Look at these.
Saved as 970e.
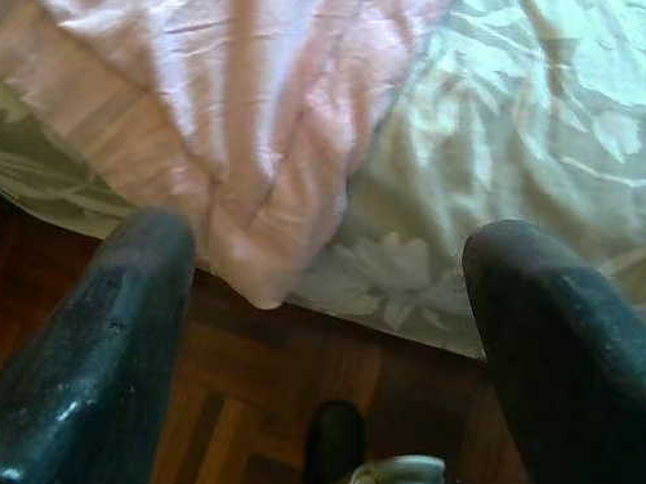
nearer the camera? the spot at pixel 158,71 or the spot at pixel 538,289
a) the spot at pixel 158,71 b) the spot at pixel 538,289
b
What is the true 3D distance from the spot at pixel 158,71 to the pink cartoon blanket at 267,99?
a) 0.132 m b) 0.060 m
b
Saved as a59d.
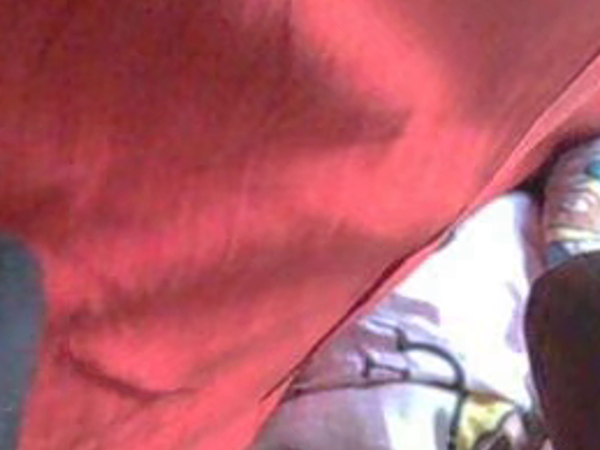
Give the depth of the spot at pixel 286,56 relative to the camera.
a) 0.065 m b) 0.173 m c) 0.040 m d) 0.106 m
d
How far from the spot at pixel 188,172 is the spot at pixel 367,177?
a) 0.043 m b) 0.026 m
a
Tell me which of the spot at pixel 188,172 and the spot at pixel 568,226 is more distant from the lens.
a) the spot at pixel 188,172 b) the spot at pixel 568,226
b
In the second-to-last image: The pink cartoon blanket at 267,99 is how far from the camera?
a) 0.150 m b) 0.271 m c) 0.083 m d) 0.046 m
b
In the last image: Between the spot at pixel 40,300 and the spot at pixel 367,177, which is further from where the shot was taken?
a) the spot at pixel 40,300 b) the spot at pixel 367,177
b
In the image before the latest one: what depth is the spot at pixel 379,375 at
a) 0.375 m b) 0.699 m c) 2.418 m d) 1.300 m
b
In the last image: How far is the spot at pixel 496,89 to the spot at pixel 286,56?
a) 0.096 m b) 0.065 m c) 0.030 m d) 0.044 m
b
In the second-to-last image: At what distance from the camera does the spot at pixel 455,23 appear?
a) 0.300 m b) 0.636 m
a
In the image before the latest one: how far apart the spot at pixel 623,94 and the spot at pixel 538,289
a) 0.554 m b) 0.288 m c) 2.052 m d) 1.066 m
b
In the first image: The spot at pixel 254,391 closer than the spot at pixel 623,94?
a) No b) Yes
a
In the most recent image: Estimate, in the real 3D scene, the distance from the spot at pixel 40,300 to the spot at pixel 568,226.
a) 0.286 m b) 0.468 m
b
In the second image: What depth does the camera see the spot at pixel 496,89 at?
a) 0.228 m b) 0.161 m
b
